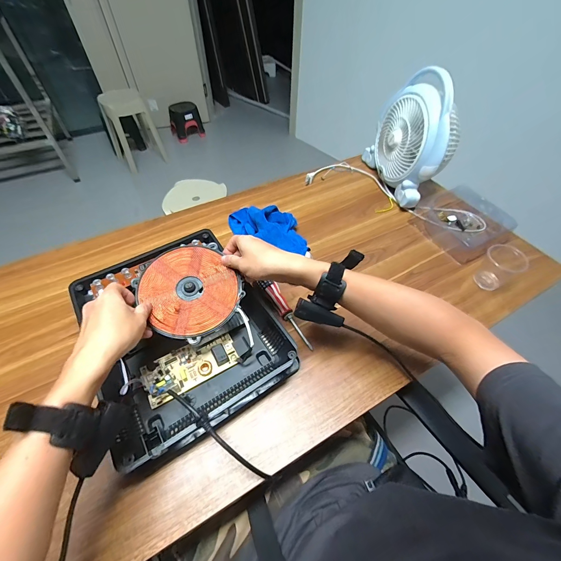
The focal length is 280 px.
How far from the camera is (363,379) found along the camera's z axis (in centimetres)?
46.5

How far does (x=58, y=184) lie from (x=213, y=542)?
232.3 cm

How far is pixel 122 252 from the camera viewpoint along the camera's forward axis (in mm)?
626

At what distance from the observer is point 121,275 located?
1.689ft

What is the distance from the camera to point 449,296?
56.9 cm

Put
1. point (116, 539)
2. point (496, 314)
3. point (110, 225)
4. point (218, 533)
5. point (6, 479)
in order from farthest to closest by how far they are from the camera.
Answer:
point (110, 225), point (496, 314), point (218, 533), point (116, 539), point (6, 479)

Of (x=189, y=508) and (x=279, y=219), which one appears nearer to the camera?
(x=189, y=508)

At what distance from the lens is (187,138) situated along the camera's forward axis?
2.407 meters

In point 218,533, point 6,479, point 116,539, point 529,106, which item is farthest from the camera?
point 529,106

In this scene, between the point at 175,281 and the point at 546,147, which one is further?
the point at 546,147

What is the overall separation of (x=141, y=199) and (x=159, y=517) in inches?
87.36

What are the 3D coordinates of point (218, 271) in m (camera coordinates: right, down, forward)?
(-0.102, -0.015, 0.465)

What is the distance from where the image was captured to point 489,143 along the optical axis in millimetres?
800

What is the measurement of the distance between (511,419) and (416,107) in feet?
2.181

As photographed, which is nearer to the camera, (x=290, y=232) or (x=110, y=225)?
(x=290, y=232)

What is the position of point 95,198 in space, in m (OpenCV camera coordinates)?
(-1.343, -0.598, 2.057)

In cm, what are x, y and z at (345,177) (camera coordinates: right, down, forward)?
(18.8, -29.7, 82.0)

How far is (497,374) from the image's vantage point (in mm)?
298

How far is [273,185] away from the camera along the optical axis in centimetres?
78.9

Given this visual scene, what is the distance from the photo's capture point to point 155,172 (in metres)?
2.168

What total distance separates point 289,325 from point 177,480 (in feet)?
0.905

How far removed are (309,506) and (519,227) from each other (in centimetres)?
98.8

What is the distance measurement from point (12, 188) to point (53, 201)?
23.7cm
